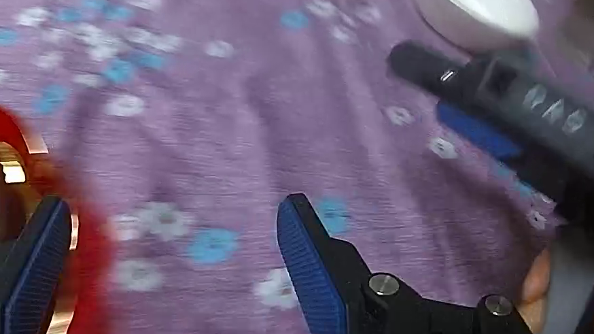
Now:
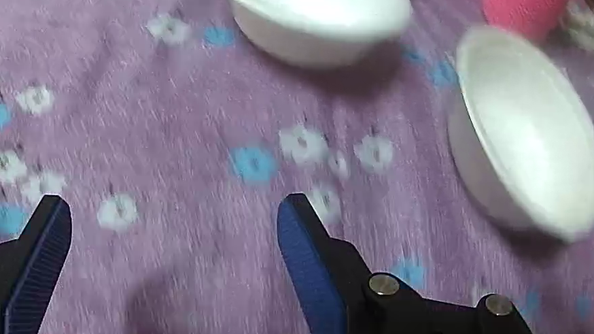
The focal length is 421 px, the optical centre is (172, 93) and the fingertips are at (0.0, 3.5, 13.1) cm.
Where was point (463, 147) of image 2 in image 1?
[427, 1]
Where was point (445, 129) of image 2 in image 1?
[412, 0]
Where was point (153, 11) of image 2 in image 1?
out of view
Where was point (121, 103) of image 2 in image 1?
out of view
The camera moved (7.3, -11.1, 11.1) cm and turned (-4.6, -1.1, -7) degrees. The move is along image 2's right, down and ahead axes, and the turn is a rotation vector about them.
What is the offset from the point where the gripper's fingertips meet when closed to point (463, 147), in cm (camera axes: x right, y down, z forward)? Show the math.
In image 1: (427, 1)
Lens distortion: too large to triangulate
Estimated depth ≈ 19.8 cm
Right of the camera ≈ 16.8 cm
Down from the camera ≈ 3.1 cm
From the fingertips = (right, down, depth) - fingertips = (16.8, 3.1, 19.8) - (0.0, 3.5, 13.1) = (16.8, -0.4, 6.7) cm
If I closed now, would that point be between the fingertips? no
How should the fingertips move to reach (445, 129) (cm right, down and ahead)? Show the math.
In image 1: (412, 0)
Lens distortion: too large to triangulate
Estimated depth ≈ 23.4 cm
Right of the camera ≈ 18.0 cm
Down from the camera ≈ 2.4 cm
From the fingertips = (right, down, depth) - fingertips = (18.0, 2.4, 23.4) - (0.0, 3.5, 13.1) = (18.0, -1.1, 10.3) cm
If I closed now, would that point be between the fingertips? no
